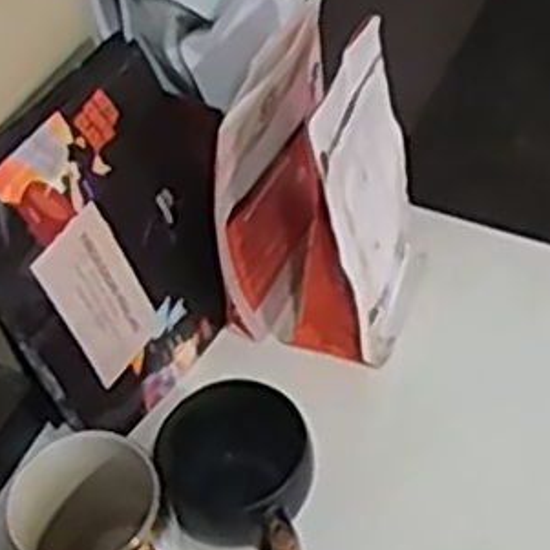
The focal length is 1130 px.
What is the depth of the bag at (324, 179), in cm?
65.2
